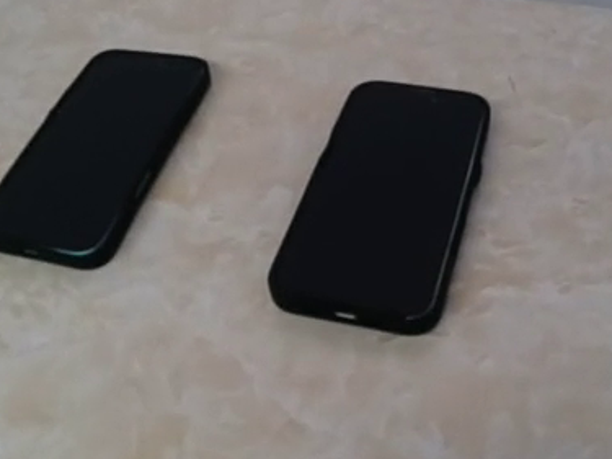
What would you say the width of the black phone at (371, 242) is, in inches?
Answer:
3.0 inches
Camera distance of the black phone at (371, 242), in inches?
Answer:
14.4 inches
